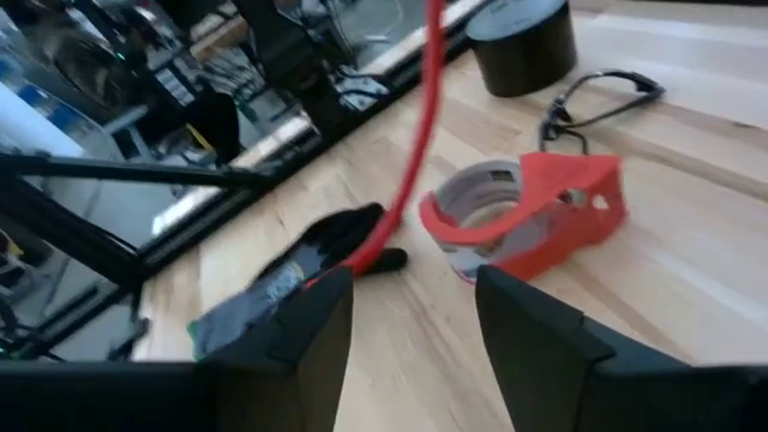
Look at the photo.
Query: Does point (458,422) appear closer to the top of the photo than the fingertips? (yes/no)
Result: No.
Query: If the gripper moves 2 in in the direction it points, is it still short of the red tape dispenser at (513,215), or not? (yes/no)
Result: yes
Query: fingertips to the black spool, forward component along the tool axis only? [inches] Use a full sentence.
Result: Looking down the gripper's axis, the fingertips are behind the black spool by 12.8 in.
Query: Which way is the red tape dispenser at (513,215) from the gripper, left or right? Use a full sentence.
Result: The red tape dispenser at (513,215) lies to the gripper's right.
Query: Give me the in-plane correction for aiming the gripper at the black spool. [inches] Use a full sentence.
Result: Lining the jaws up with the black spool requires a translation of 5.0 in right and 3.6 in up.
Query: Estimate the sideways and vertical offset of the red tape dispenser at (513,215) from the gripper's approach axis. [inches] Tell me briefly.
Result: It's 2.9 in right and 1.4 in down.
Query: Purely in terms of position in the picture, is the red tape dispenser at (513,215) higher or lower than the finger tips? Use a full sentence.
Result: The red tape dispenser at (513,215) is higher in the picture.
